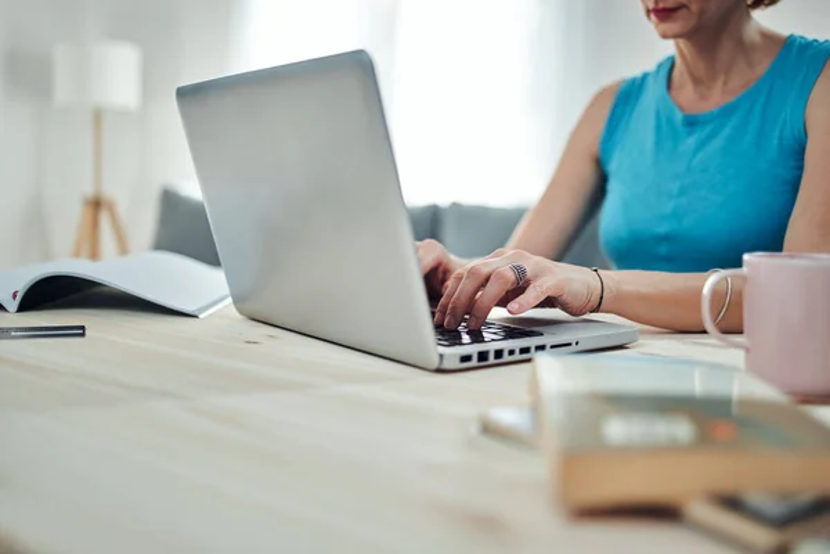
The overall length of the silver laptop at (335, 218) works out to 0.4 m.
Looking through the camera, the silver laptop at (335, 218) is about 1.4 m away.
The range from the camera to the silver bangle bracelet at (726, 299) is 1.5 m.
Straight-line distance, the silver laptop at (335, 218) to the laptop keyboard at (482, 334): 0.2 m.
